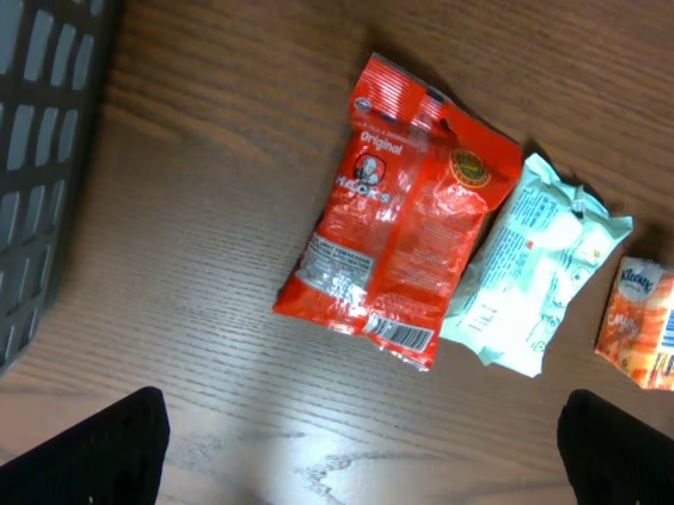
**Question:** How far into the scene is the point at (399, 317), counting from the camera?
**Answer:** Around 0.278 metres.

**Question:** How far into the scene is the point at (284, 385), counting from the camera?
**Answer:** Around 0.323 metres.

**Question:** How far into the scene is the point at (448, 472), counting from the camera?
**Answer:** Around 0.343 metres.

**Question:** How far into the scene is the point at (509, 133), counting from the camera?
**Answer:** Around 0.287 metres.

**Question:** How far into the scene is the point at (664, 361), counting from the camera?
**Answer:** Around 0.269 metres.

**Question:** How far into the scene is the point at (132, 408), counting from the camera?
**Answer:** Around 0.085 metres.

